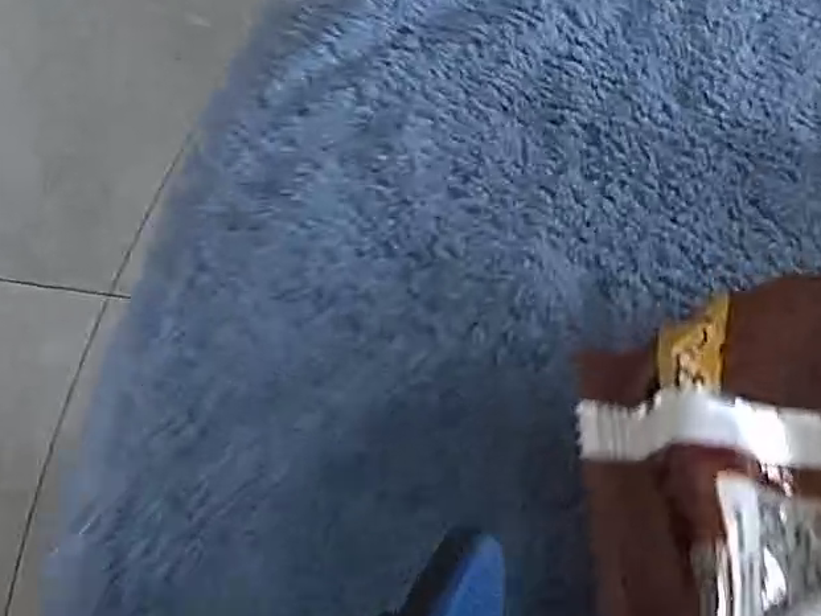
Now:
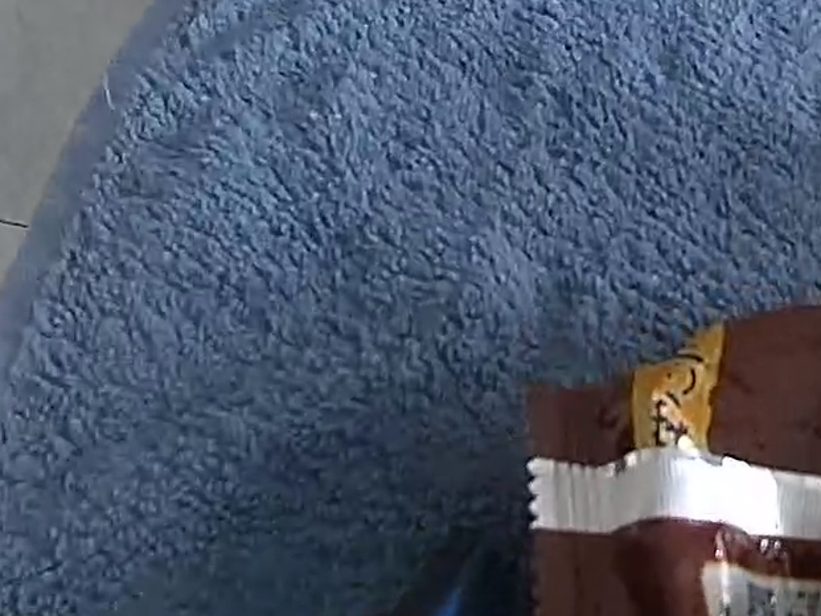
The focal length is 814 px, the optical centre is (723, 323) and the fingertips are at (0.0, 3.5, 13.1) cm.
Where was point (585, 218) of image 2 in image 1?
[617, 227]
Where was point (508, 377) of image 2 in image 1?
[559, 354]
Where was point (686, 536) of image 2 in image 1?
[703, 455]
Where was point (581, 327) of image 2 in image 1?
[617, 313]
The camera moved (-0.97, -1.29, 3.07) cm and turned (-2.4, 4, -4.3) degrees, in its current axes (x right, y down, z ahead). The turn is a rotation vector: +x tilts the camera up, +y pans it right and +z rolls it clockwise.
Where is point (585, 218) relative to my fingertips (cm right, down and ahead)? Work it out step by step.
Same point in image 1: (617, 227)
Lens distortion: small
With the camera's turn undone = (617, 227) rotated by (2.4, -4, 4.3) degrees = (567, 181)
Parallax in y = 181 - 218 = -37 px
Pixels from centre = 181 - 323 = -142 px
Depth = (focal length * move down - pixels from centre * move ahead) / parallax = (814 * (-1.29) - (-142) * 3.07) / (-37) = (-1050.06 - (-435.94)) / (-37) = -614.12 / (-37) = 16.6 cm
Right of the camera = (x - centre x) * depth / focal length = (585 - 723) * 16.6 / 814 = -2.8 cm
Down from the camera = (y - centre y) * depth / focal length = (218 - 323) * 16.6 / 814 = -2.1 cm
From the fingertips = (right, down, depth) - fingertips = (-2.8, -2.1, 16.6) - (0.0, 3.5, 13.1) = (-2.8, -5.6, 3.5) cm
Between the fingers? no
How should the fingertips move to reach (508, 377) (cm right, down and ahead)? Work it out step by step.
Same point in image 1: (559, 354)
Lens distortion: small
With the camera's turn undone = (559, 354) rotated by (2.4, -4, 4.3) degrees = (498, 305)
Parallax in y = 305 - 377 = -72 px
Pixels from centre = 305 - 323 = -18 px
Depth = (focal length * move down - pixels from centre * move ahead) / parallax = (814 * (-1.29) - (-18) * 3.07) / (-72) = (-1050.06 - (-55.26)) / (-72) = -994.8 / (-72) = 13.8 cm
Right of the camera ≈ -3.8 cm
Down from the camera ≈ 0.9 cm
From the fingertips = (right, down, depth) - fingertips = (-3.8, 0.9, 13.8) - (0.0, 3.5, 13.1) = (-3.8, -2.6, 0.7) cm
Between the fingers? no
